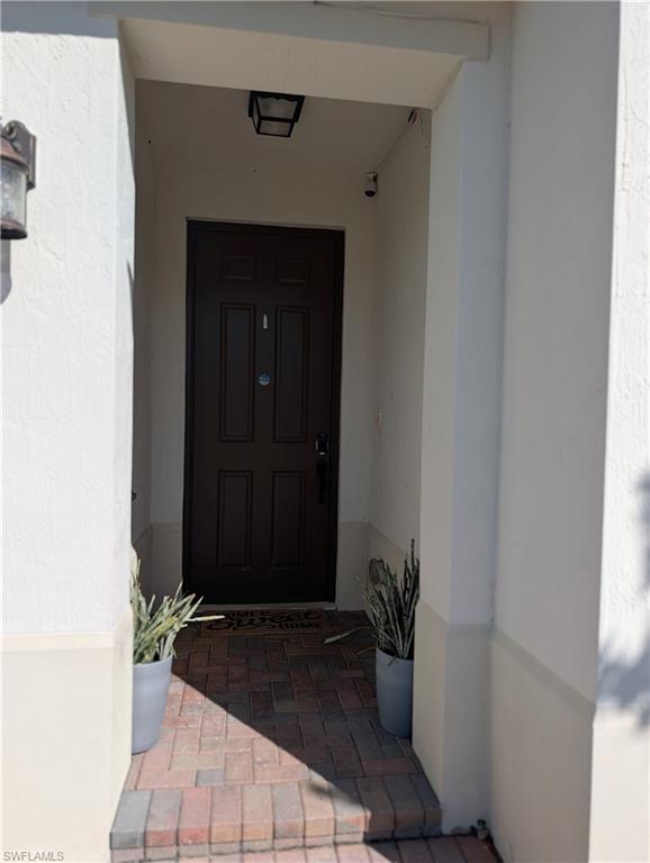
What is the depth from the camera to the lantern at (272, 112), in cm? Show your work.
Opposite edges: (247, 112), (301, 112)
True span across the view ≈ 28.0 cm
Span in the image = 301 - 247 = 54 px
Focal length ≈ 600 px
Distance from the camera = focal length · true span / span in the image = 600 · 28.0 / 54 = 311.1 cm
